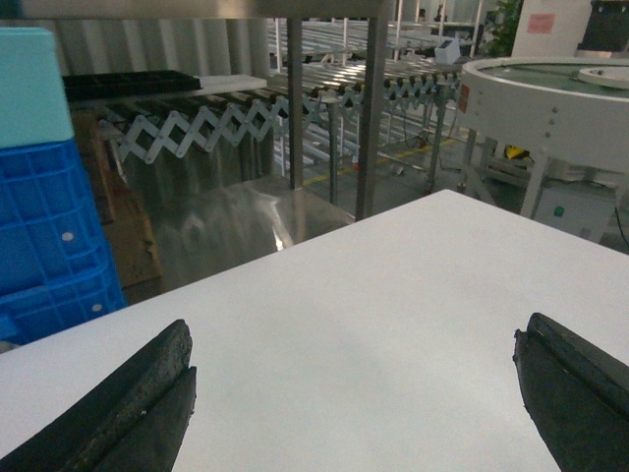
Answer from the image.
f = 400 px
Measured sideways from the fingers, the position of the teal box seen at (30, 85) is 29.2 centimetres to the left.
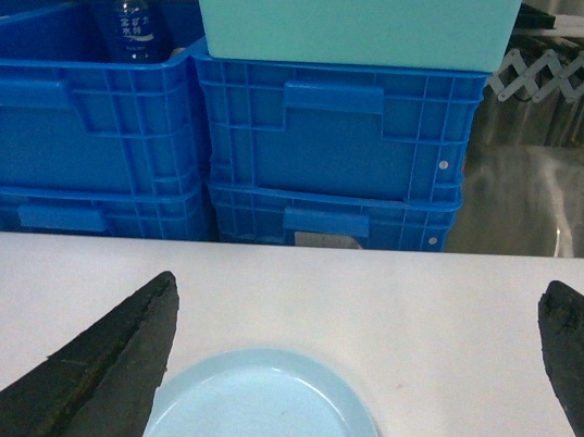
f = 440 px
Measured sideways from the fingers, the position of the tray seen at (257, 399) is 6.1 centimetres to the left.
